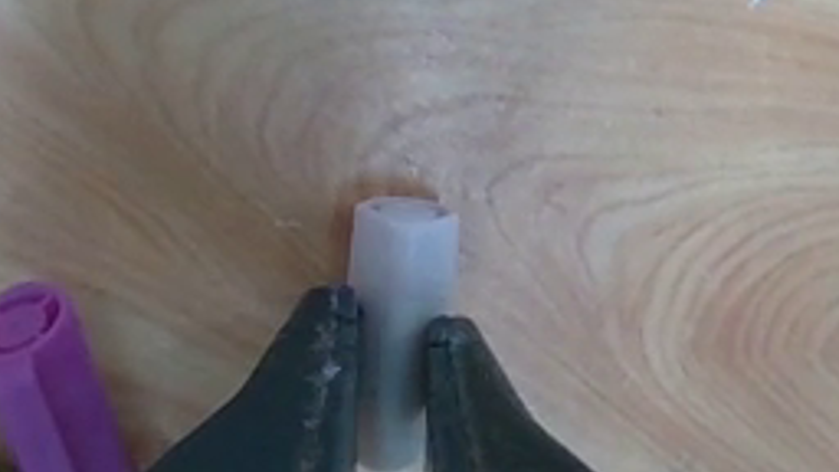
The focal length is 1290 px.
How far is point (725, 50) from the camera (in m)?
0.16
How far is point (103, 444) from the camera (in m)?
0.14
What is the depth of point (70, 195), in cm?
14.2
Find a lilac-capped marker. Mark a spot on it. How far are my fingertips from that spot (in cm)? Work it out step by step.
Where the fingertips would meet: pixel (394, 342), depth ~ 14.9 cm
Lilac-capped marker: pixel (27, 349), depth ~ 13.4 cm
Forward = object depth - fingertip depth = 13.4 - 14.9 = -1.5 cm
Right of the fingertips ~ -3.8 cm
Down from the fingertips ~ -0.1 cm
Distance = sqrt(forward**2 + right**2 + down**2) = sqrt((-1.5)**2 + (-3.8)**2 + (-0.1)**2) = 4.1 cm
